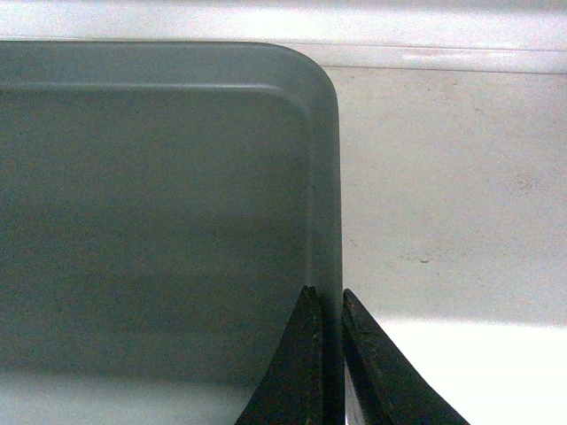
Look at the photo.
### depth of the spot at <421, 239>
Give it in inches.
8.2 in.

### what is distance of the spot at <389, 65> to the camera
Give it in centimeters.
29.0 cm.

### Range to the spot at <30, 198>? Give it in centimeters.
12.8 cm.

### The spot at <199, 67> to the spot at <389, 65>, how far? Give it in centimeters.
19.4 cm.

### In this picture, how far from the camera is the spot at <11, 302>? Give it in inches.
4.2 in.

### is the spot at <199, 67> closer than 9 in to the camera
Yes.

